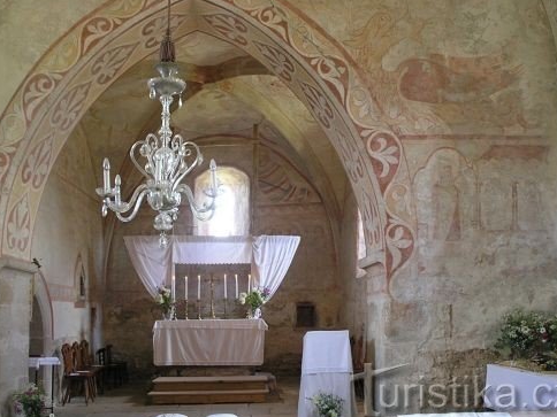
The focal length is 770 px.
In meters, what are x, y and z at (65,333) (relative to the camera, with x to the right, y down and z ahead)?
(-3.42, 2.01, 12.27)

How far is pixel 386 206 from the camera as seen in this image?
8413 mm

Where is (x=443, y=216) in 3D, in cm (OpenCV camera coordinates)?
(182, 9, 843)

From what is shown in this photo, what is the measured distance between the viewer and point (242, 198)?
52.9ft

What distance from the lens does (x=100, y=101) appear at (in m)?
12.9

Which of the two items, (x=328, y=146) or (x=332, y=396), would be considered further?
(x=328, y=146)

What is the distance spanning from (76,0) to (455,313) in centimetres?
549

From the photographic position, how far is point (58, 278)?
1204cm

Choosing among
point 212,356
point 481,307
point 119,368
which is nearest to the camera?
point 481,307

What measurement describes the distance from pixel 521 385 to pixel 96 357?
365 inches

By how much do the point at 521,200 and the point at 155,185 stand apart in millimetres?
4162

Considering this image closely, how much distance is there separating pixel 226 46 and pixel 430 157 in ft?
15.0

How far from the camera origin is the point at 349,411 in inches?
340

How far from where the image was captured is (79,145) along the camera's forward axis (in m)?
13.2

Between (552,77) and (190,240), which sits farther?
(190,240)

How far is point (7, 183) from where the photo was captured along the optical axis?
28.5 ft

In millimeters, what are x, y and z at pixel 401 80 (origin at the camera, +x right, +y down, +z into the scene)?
(1375, -1433, 8583)

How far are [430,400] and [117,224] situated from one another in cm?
904

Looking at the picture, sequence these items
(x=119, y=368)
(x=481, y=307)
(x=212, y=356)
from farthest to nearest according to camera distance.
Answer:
(x=119, y=368) > (x=212, y=356) > (x=481, y=307)

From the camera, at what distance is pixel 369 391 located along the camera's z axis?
8459 millimetres

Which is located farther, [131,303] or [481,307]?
[131,303]

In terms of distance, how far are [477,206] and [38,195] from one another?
17.1 feet

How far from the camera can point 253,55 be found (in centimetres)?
958
